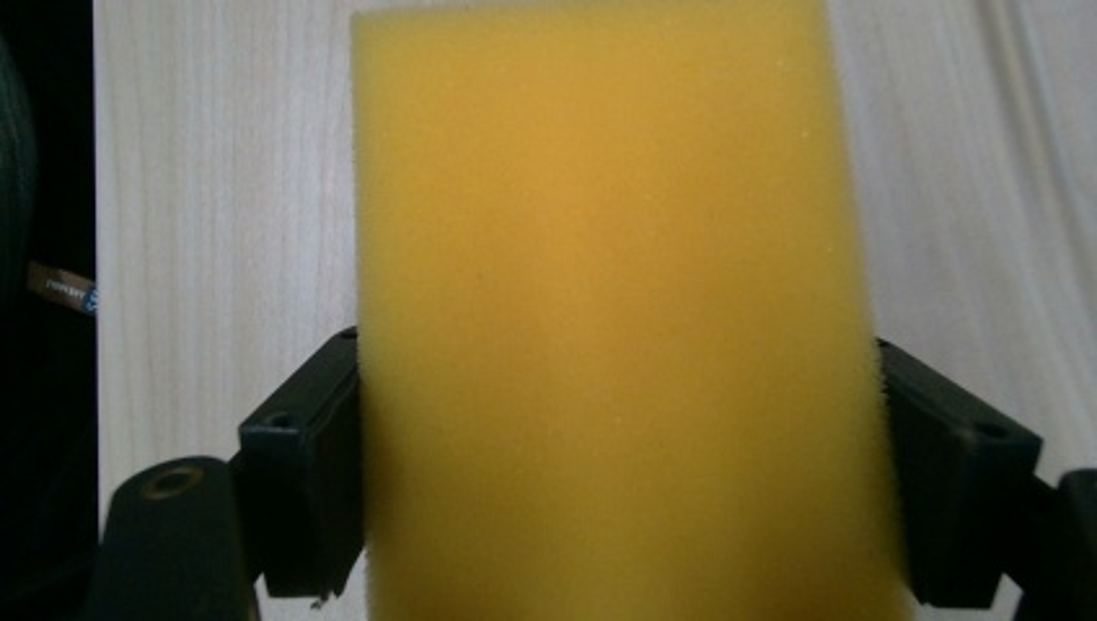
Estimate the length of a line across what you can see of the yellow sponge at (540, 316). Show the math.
Actual size ~ 6.7 cm
Opposite edges: (359, 322), (864, 307)
Size in the image = sqrt((864 - 359)**2 + (322 - 307)**2) = 505 px
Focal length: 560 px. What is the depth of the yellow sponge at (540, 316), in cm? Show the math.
Depth = focal length * actual size / size in the image = 560 * 6.7 / 505 = 7.4 cm
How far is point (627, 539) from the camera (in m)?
0.068
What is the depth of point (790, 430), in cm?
7.0
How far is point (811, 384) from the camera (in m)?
0.071
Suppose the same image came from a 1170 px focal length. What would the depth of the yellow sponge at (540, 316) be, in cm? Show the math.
Depth = focal length * actual size / size in the image = 1170 * 6.7 / 505 = 15.5 cm
